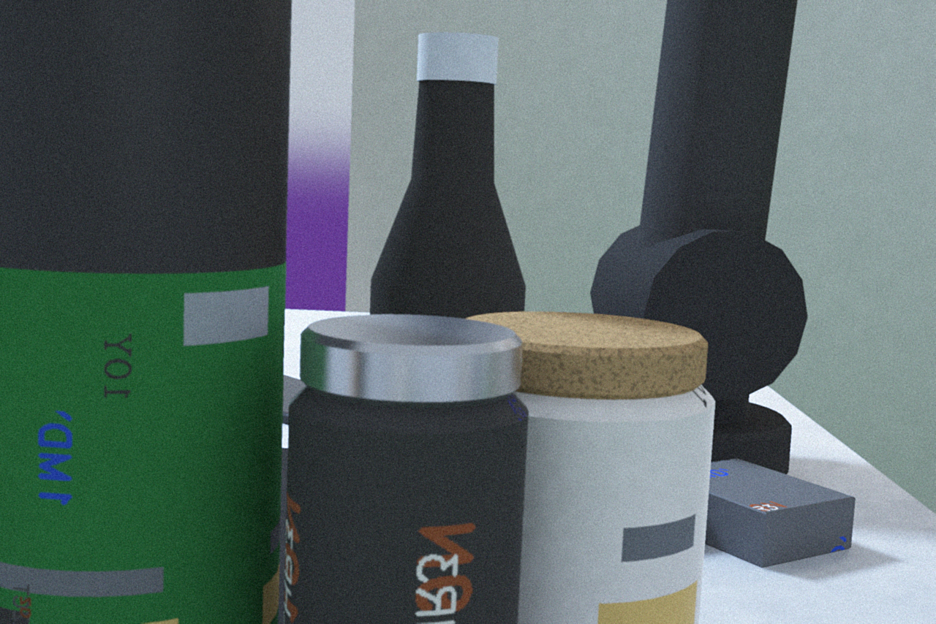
camera-to-jar at (612, 468) distance	32.4 centimeters
the box at (774, 515) camera range	54.9 centimeters
viewer distance to the surface at (626, 40)	429.8 centimeters
